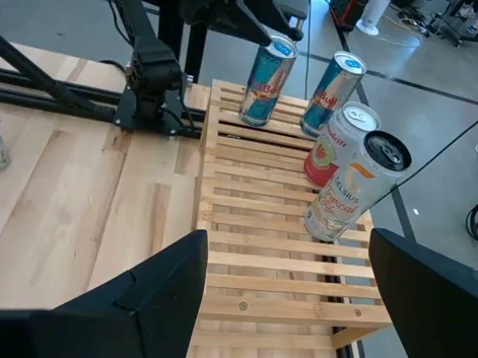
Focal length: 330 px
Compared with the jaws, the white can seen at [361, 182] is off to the right.
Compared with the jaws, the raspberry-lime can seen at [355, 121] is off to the right.
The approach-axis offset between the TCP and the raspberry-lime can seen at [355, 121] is thirty-two centimetres.
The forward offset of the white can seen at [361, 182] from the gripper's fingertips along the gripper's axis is twenty-three centimetres.
